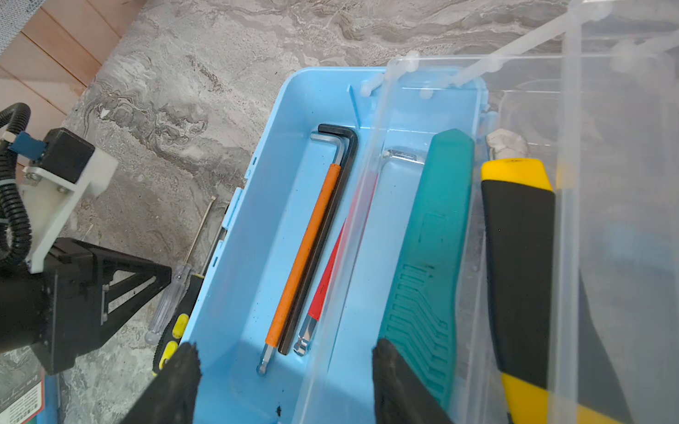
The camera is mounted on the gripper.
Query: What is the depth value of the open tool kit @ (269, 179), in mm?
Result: roughly 259 millimeters
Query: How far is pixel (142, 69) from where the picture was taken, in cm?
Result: roughly 44.8 centimeters
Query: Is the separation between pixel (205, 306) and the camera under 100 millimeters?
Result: no
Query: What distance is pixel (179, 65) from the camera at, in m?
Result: roughly 0.425 meters
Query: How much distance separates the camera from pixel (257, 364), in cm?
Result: roughly 25.3 centimeters
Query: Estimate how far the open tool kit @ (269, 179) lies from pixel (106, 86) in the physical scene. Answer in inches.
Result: roughly 17.1 inches
